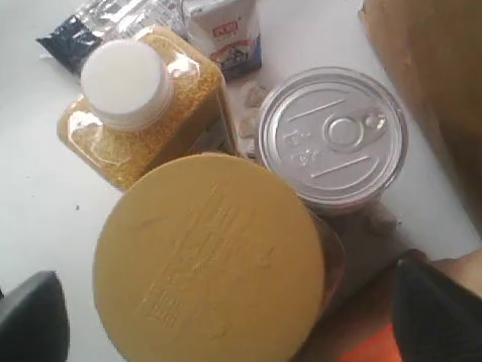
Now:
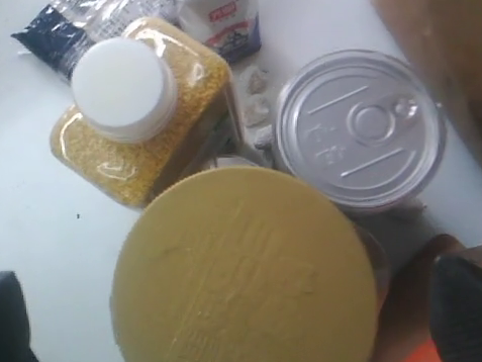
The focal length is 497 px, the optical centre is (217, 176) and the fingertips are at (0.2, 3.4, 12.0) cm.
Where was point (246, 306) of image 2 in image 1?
[209, 274]
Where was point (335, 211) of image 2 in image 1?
[296, 198]
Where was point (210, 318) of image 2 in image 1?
[177, 283]
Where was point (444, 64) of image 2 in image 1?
[420, 90]
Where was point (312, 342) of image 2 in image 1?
[264, 309]
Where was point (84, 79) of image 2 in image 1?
[91, 70]
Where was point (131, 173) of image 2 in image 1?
[125, 159]
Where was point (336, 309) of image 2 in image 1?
[288, 282]
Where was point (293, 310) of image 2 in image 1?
[250, 281]
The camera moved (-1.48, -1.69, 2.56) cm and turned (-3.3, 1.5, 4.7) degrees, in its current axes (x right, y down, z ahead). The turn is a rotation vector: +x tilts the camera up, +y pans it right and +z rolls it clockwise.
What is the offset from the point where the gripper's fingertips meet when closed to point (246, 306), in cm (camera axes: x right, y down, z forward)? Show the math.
In image 1: (209, 274)
Lens distortion: small
With the camera's turn undone = (209, 274) rotated by (3.3, -1.5, -4.7) degrees = (203, 245)
Shift in y = 245 - 306 = -61 px
Pixels from centre = 245 - 176 = 69 px
Depth = (focal length * move down - pixels from centre * move ahead) / shift = (497 * (-1.69) - 69 * 2.56) / (-61) = (-839.93 - 176.64) / (-61) = -1016.57 / (-61) = 16.7 cm
Right of the camera = (x - centre x) * depth / focal length = (246 - 217) * 16.7 / 497 = 1.0 cm
Down from the camera = (y - centre y) * depth / focal length = (306 - 176) * 16.7 / 497 = 4.4 cm
From the fingertips = (right, down, depth) - fingertips = (1.0, 4.4, 16.7) - (0.2, 3.4, 12.0) = (0.8, 1.0, 4.7) cm
Would the fingertips close on that exact spot? no
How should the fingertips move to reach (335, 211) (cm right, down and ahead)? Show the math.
In image 1: (296, 198)
Lens distortion: small
With the camera's turn undone = (296, 198) rotated by (3.3, -1.5, -4.7) degrees = (283, 163)
Shift in x = 283 - 335 = -52 px
Pixels from centre = 283 - 217 = 66 px
Depth = (focal length * move right - pixels from centre * move ahead) / shift = (497 * (-1.48) - 66 * 2.56) / (-52) = (-735.56 - 168.96) / (-52) = -904.52 / (-52) = 17.4 cm
Right of the camera = (x - centre x) * depth / focal length = (335 - 217) * 17.4 / 497 = 4.1 cm
Down from the camera = (y - centre y) * depth / focal length = (211 - 176) * 17.4 / 497 = 1.2 cm
From the fingertips = (right, down, depth) - fingertips = (4.1, 1.2, 17.4) - (0.2, 3.4, 12.0) = (3.9, -2.2, 5.4) cm
Would the fingertips close on that exact spot? no
